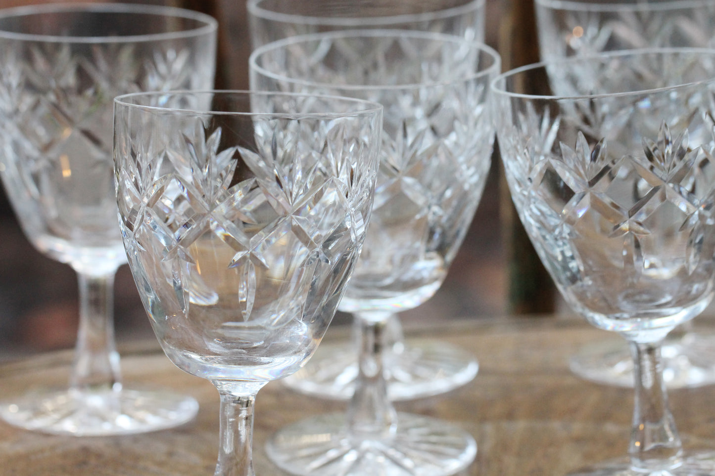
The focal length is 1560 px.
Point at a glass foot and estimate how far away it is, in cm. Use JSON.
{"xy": [372, 454], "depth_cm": 47.1}
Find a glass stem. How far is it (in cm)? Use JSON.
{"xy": [651, 413], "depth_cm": 44.6}
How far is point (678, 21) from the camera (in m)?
0.583
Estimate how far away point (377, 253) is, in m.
0.460
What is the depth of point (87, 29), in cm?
54.2
